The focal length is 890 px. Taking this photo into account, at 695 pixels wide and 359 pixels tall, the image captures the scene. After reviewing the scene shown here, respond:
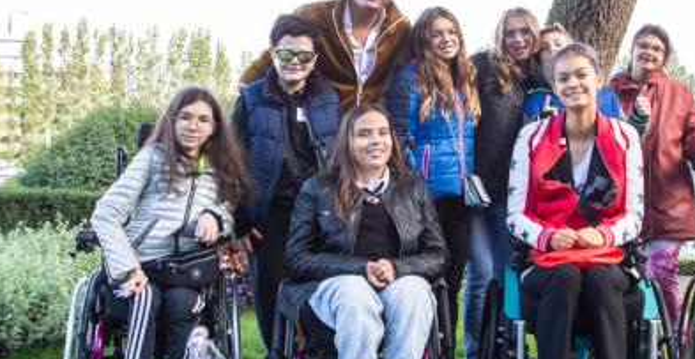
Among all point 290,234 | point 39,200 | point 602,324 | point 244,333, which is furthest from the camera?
point 39,200

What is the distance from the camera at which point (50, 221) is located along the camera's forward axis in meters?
7.60

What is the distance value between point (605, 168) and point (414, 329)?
0.91 m

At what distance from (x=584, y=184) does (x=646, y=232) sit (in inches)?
32.9

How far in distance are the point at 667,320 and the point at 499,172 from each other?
3.63ft

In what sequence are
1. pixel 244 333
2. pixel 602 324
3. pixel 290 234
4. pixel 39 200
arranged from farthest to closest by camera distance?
pixel 39 200 → pixel 244 333 → pixel 290 234 → pixel 602 324

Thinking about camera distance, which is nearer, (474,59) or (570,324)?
(570,324)

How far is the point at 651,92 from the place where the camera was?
3.90 metres

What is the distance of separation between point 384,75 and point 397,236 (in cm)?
86

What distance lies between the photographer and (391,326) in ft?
9.87

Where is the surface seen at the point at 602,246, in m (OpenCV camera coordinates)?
(0.88, 0.23, 3.03)

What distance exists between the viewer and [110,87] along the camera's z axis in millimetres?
35689

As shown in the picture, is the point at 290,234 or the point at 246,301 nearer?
the point at 290,234

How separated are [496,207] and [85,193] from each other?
5.04 metres

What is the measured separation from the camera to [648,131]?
12.8ft

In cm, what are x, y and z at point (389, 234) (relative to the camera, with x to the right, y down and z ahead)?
(16, 20, 328)

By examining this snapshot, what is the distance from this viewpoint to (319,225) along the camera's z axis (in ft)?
10.9

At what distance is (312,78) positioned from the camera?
367 cm

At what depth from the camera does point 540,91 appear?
3.73 metres

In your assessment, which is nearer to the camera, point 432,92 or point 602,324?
point 602,324

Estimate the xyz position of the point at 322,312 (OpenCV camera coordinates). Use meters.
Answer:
(-0.08, 0.45, 3.05)

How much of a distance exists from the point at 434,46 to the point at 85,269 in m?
3.18

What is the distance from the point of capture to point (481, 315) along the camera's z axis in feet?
11.6
